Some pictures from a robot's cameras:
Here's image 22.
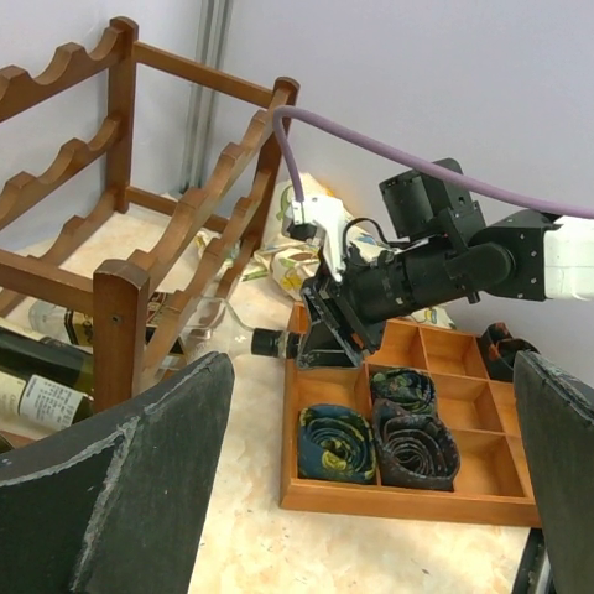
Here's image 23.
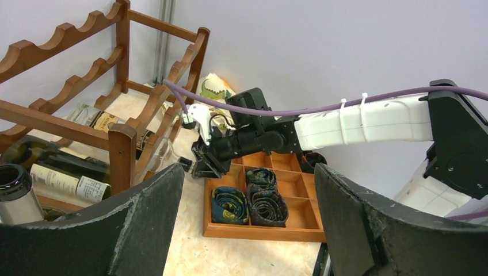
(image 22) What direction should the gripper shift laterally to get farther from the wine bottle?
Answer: Right
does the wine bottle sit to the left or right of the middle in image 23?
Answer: Left
